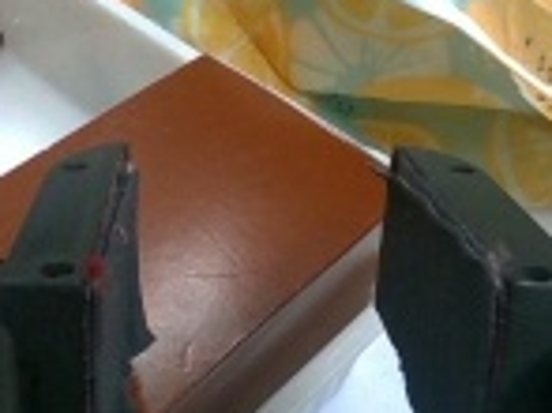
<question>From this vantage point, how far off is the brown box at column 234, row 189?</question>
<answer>roughly 13.3 cm</answer>
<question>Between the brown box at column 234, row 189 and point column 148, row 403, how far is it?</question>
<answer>roughly 4.3 cm</answer>
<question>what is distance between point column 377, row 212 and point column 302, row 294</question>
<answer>roughly 2.1 cm</answer>
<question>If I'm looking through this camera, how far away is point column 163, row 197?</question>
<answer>roughly 13.0 cm</answer>
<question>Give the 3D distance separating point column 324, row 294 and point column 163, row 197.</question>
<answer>roughly 3.0 cm</answer>
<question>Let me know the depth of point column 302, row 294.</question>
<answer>roughly 12.3 cm</answer>
